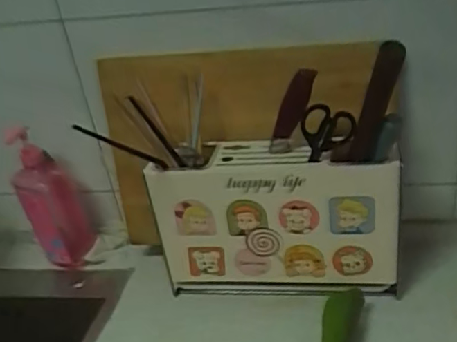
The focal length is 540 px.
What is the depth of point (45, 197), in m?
0.883
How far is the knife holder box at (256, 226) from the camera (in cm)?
81.1
